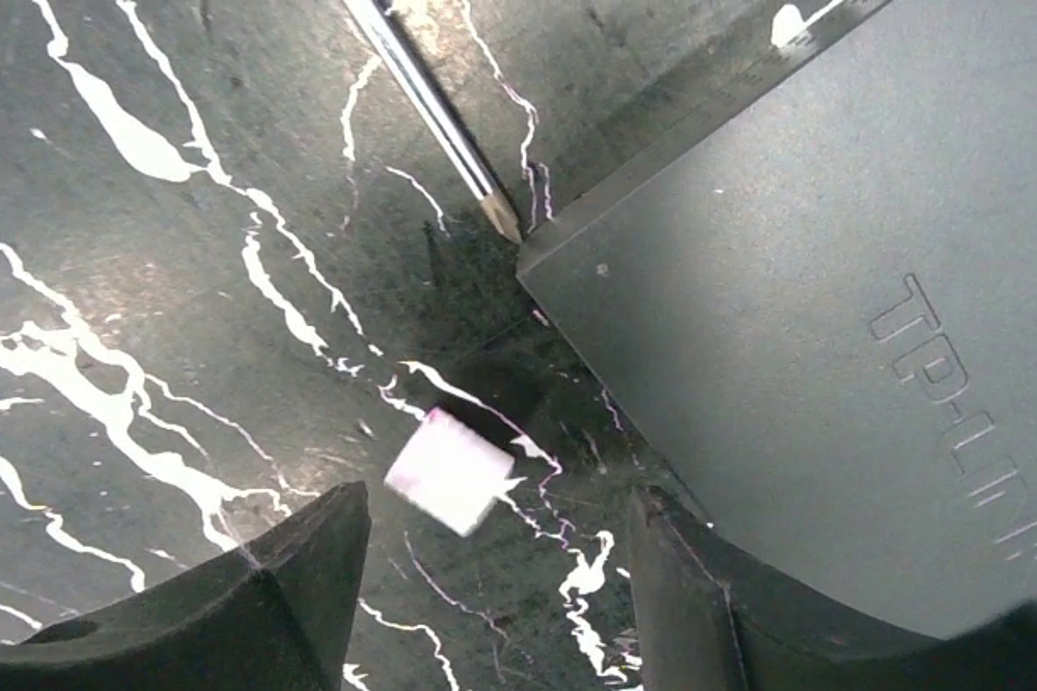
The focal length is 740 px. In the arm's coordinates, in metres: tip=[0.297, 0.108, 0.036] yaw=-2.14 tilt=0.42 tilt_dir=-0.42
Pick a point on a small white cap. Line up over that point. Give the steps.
Small white cap: pixel (448, 474)
Where the gripper would land: (501, 460)
Error right in the image: about -0.011 m
Error up in the image: about -0.003 m
Image right, in the arm's axes = (cos(yaw), sin(yaw)) = (cos(-2.14), sin(-2.14)) = (-0.539, -0.842)
Image up, in the arm's axes = (-sin(yaw), cos(yaw)) = (0.842, -0.539)
Move = error right * image right + error up * image up = -0.011 * (-0.539, -0.842) + (-0.003) * (0.842, -0.539) = (0.003, 0.011) m
Goal = tip + move = (0.297, 0.108) + (0.003, 0.011) = (0.300, 0.119) m
Length of the move = sqrt(0.003^2 + 0.011^2) = 0.011 m
Lined up before the move (within 0.02 m)? 0.011 < 0.02, so yes
